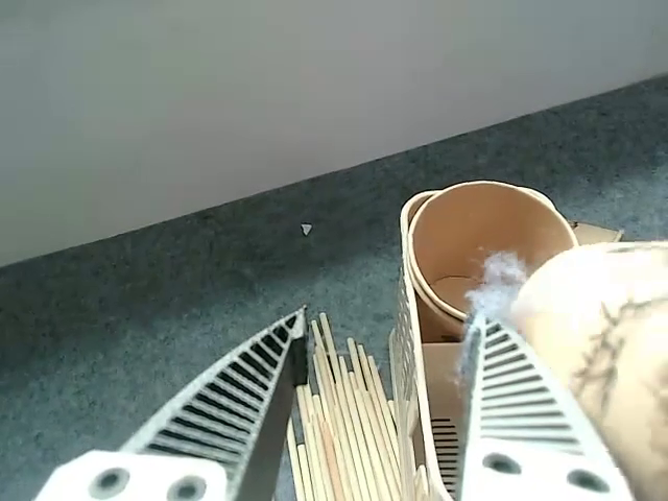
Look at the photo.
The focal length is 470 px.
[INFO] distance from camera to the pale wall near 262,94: 36.2 cm.
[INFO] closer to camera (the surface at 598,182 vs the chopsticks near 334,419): The chopsticks near 334,419.
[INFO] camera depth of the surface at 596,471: 7.3 cm.
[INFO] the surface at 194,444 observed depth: 8.5 cm.
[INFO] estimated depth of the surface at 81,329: 40.2 cm.
